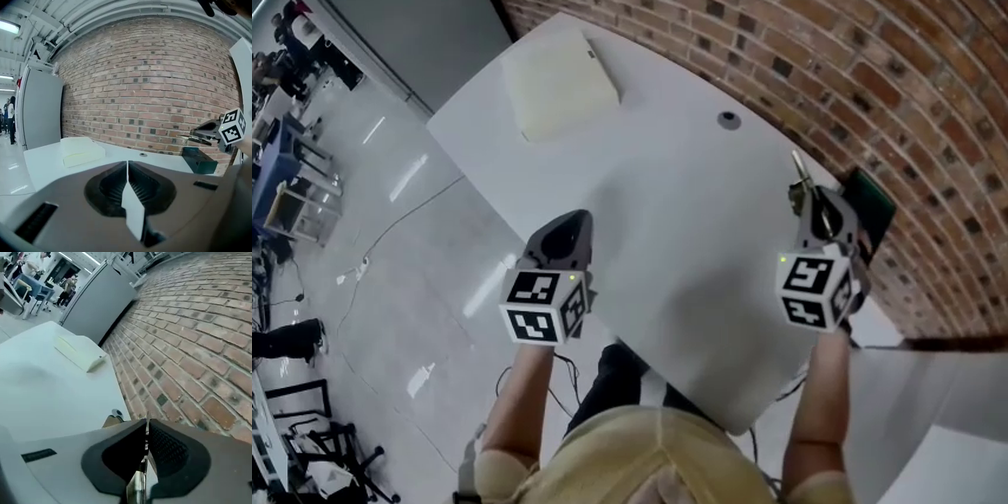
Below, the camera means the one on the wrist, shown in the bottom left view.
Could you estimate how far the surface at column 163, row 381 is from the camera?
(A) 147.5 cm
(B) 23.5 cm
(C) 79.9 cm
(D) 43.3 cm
D
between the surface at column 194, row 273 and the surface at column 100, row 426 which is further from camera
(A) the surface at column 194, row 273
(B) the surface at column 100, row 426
A
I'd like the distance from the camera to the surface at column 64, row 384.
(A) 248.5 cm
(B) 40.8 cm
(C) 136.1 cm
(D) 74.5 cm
B
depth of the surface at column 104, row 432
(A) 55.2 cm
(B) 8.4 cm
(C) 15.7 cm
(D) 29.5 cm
B
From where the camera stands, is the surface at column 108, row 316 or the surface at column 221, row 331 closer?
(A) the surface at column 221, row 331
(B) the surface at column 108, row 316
A
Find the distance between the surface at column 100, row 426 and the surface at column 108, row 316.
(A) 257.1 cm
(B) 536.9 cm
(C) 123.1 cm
C
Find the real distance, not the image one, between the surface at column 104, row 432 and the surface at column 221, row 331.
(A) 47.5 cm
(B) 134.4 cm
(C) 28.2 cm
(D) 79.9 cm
A
